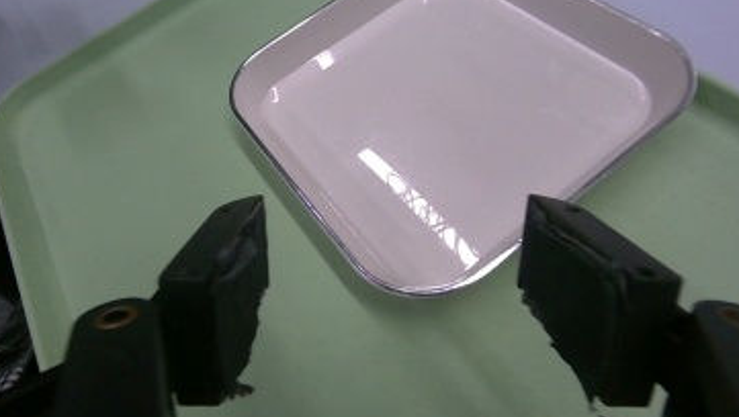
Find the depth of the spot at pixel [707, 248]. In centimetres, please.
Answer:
15.5
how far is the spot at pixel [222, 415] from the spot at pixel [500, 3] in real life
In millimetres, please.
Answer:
227
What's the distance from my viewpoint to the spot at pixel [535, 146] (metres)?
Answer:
0.186
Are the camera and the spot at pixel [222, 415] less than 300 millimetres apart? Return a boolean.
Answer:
True
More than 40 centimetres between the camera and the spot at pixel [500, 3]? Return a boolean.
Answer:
False
